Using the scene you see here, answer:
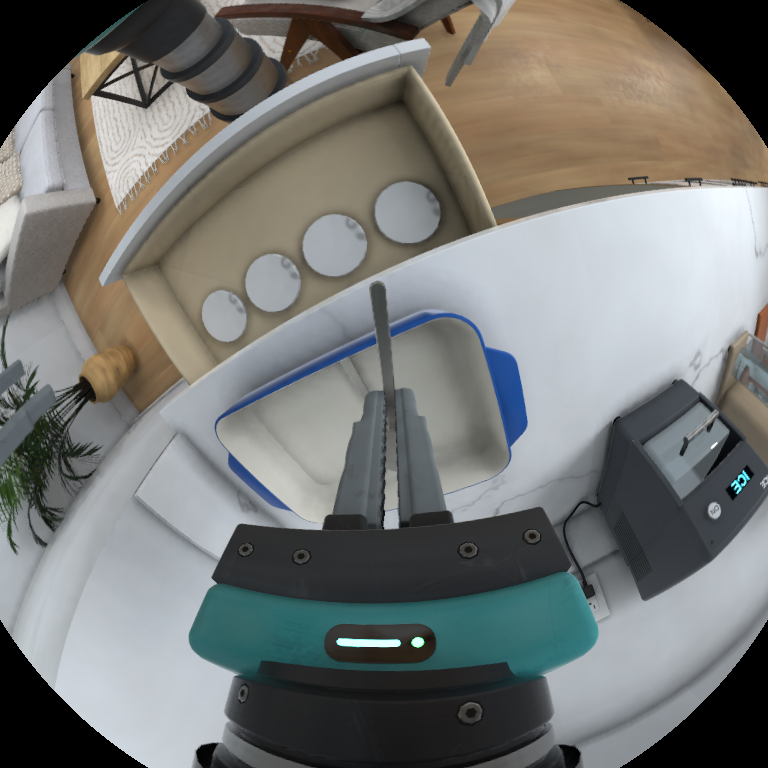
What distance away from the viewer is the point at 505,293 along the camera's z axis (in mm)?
245

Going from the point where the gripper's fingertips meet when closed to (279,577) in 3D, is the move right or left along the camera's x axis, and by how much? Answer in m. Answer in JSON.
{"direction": "left", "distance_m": 0.027}

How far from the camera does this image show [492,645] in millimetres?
27

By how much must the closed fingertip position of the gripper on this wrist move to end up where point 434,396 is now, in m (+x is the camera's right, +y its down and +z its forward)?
(0.053, 0.003, 0.134)

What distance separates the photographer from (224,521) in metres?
0.353

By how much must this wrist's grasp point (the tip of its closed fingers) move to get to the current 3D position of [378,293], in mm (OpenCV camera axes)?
(-7, -56, -38)

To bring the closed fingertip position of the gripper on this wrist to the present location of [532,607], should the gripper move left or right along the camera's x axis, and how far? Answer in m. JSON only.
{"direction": "right", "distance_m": 0.023}

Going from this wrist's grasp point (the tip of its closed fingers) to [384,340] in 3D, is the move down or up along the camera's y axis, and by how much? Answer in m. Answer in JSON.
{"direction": "up", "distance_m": 0.034}

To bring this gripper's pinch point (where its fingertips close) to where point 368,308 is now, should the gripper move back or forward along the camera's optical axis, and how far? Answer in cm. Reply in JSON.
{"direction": "forward", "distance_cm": 8.8}

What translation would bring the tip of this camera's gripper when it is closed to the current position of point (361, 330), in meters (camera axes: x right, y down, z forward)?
(-0.027, -0.065, 0.100)

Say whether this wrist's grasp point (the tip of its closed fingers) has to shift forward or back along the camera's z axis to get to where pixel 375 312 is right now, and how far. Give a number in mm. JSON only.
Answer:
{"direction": "back", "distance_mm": 33}

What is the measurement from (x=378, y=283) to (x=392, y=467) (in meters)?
0.130

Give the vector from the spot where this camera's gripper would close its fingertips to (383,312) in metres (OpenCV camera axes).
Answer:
(-0.004, -0.047, -0.033)

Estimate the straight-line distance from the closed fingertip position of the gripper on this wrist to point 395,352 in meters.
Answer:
0.115

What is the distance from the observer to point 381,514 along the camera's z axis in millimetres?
80

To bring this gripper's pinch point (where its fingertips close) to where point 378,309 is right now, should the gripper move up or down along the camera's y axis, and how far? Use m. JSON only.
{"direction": "up", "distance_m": 0.049}

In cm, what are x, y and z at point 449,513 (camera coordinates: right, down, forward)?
(1.9, 3.7, 7.0)

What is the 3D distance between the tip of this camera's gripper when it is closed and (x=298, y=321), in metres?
0.151
